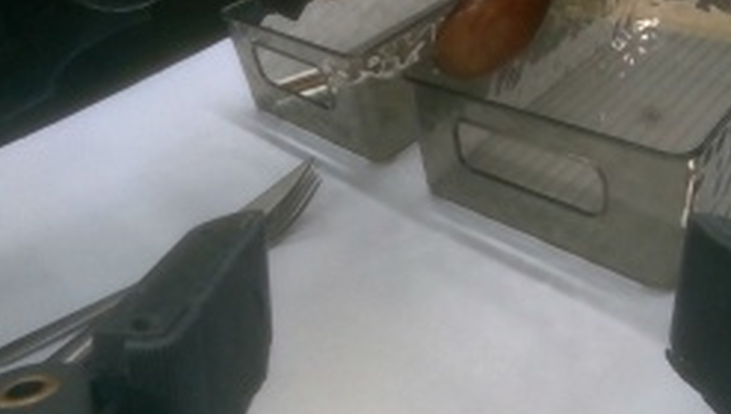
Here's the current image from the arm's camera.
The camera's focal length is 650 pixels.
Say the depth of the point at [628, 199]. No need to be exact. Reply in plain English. The distance between the camera and the point at [628, 199] comes out to 10 inches.
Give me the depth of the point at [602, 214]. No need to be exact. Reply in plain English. The z-distance from the camera to the point at [602, 214] is 11 inches.
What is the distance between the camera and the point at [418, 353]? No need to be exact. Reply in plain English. The z-distance from the camera to the point at [418, 353] is 11 inches.
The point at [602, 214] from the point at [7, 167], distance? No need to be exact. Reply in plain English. The point at [602, 214] and the point at [7, 167] sit about 17 inches from each other.
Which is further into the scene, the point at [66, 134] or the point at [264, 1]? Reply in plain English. Comparing the point at [66, 134] with the point at [264, 1], the object at greater depth is the point at [66, 134].
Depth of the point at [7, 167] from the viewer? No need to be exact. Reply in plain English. Relative to the camera, the point at [7, 167] sits at a depth of 20 inches.
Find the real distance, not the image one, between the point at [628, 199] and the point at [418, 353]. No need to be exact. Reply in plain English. Measured in 3D, the distance from the point at [628, 199] to the point at [418, 353] is 4 inches.
